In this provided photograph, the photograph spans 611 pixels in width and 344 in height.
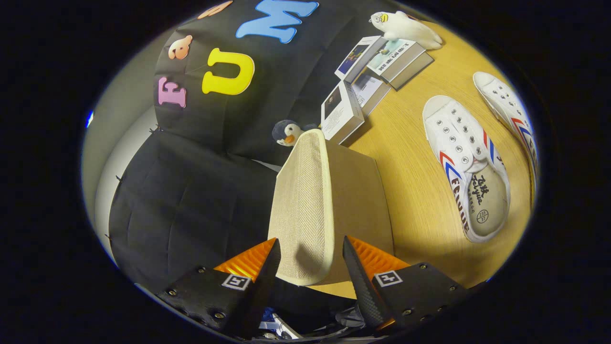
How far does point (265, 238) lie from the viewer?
0.88 m

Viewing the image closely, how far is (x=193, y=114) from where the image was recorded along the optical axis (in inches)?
29.83

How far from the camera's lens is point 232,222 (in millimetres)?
819

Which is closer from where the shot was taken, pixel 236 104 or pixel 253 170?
pixel 236 104

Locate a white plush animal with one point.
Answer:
(405, 28)

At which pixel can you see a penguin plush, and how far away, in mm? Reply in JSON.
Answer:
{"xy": [288, 132], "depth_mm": 506}

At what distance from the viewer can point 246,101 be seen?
72.8cm

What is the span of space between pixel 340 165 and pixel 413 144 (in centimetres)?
15.8

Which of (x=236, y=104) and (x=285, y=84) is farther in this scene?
(x=236, y=104)

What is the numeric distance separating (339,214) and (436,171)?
17.7 centimetres

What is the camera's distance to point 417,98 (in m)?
0.23

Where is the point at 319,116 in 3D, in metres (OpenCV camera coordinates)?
(0.054, -0.396, 0.815)

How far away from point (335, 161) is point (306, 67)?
0.65 meters

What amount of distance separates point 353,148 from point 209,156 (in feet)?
3.20

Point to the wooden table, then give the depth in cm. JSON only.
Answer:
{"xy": [410, 200], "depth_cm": 22.8}

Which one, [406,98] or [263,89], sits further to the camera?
[263,89]

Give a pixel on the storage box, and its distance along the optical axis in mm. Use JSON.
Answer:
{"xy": [360, 205], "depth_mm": 221}

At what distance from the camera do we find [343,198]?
0.21 meters

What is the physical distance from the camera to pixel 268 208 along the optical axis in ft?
3.26

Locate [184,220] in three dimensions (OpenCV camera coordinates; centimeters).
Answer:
(-71.8, 27.4, 64.9)

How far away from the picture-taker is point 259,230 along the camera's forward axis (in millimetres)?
888
